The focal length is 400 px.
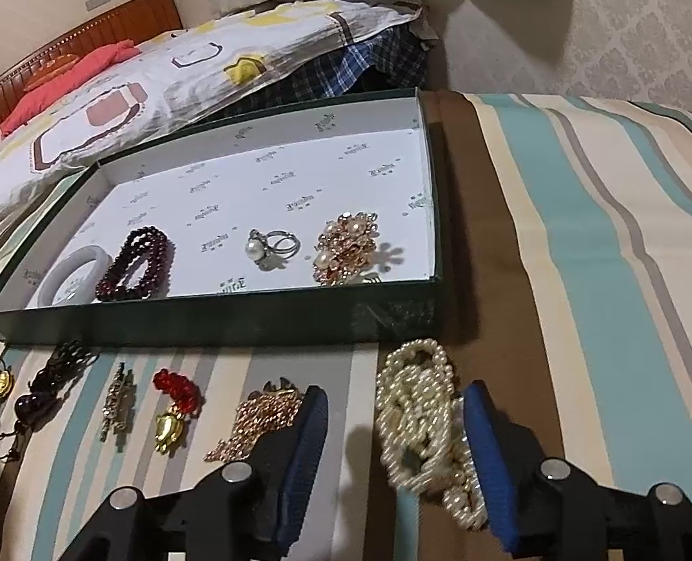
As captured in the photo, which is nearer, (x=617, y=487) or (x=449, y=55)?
(x=617, y=487)

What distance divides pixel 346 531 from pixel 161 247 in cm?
20.0

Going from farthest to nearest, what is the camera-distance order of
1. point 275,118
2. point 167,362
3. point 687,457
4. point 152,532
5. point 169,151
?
point 169,151 > point 275,118 > point 167,362 > point 687,457 > point 152,532

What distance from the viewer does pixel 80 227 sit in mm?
318

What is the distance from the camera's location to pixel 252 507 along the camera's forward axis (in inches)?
2.78

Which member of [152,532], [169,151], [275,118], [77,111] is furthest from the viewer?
[77,111]

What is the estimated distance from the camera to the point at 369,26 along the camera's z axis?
0.76 m

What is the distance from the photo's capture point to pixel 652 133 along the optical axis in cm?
24.4

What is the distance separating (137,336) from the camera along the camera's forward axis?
0.18m

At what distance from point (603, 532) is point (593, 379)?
0.299 feet

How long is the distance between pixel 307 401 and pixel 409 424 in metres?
0.04

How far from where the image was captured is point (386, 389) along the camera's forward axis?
0.14 metres

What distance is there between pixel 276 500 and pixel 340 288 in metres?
0.08

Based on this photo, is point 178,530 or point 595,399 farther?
point 595,399

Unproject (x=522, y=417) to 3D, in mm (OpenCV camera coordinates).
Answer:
(61, 48, 123)

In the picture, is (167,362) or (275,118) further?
(275,118)

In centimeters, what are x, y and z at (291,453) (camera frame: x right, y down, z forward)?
(-1.3, 4.0, 8.5)

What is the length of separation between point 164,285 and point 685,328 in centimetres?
27.7

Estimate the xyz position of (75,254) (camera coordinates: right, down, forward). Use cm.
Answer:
(-21.8, -2.4, 26.4)

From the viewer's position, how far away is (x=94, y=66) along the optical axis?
1555 millimetres

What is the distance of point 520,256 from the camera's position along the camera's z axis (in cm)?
17.7

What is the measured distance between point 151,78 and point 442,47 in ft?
2.23

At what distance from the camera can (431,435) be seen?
0.12 metres
